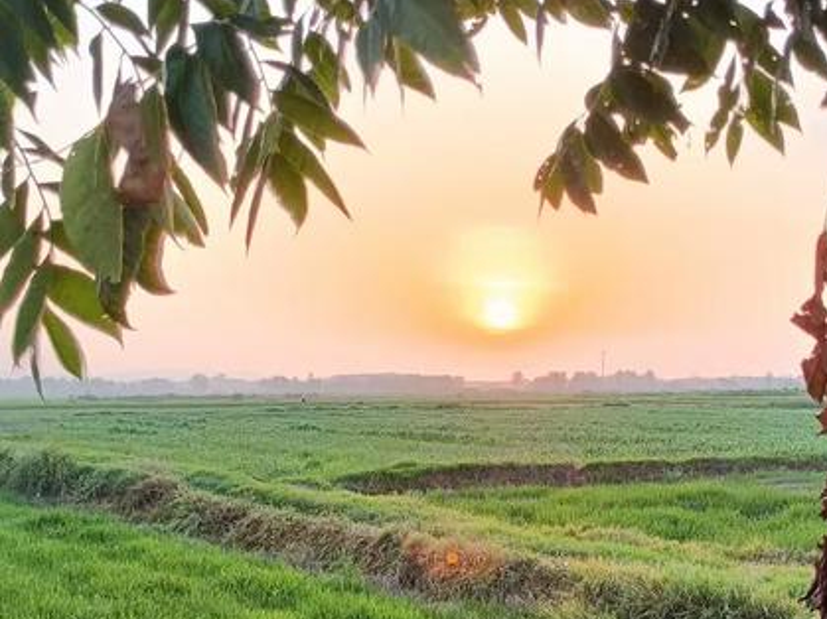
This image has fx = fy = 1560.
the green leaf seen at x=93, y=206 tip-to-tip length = 10 cm.
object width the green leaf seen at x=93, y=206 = 4 cm.
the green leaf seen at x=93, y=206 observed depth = 111 cm.
